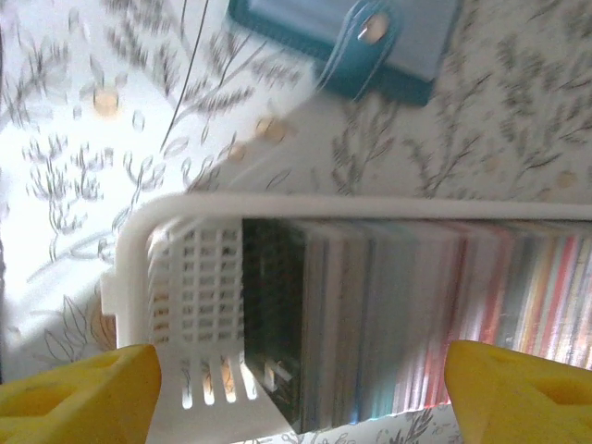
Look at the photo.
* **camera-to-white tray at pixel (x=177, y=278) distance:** 165 mm
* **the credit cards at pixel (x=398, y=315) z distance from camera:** 142 mm
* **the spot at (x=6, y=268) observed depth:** 143 mm
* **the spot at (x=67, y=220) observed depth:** 145 mm
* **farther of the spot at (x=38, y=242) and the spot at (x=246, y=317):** the spot at (x=246, y=317)
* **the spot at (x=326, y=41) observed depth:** 154 mm
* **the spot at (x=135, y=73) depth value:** 140 mm
